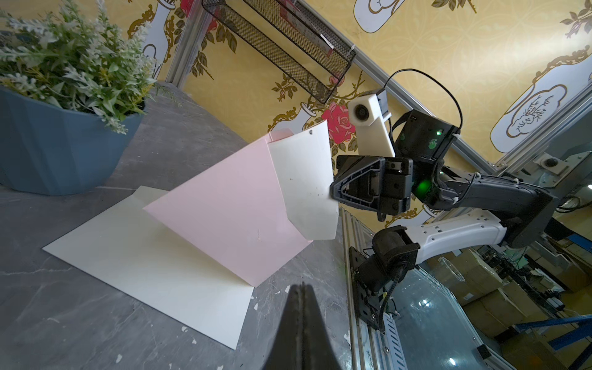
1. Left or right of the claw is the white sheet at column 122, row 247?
left
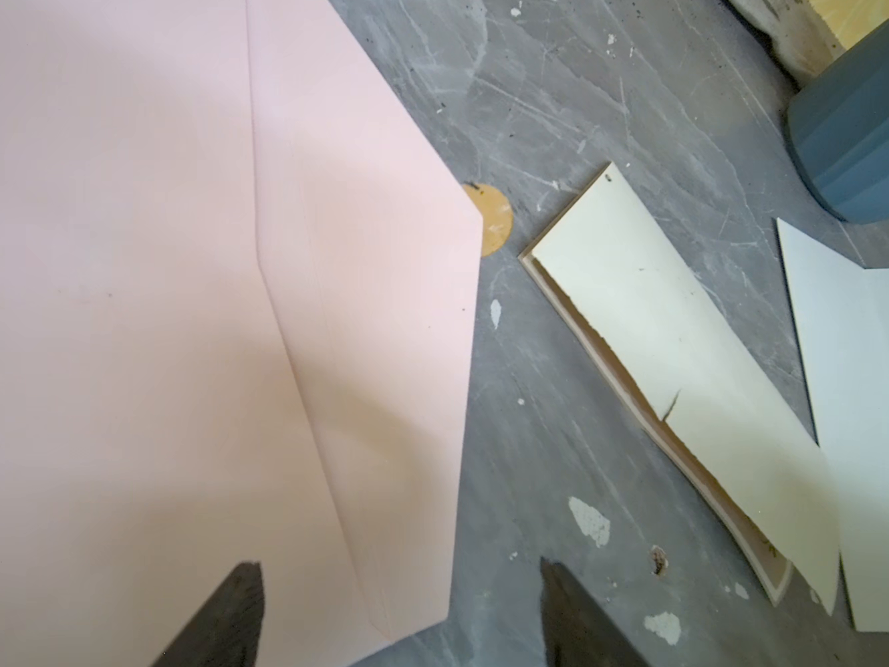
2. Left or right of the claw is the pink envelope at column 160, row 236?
left
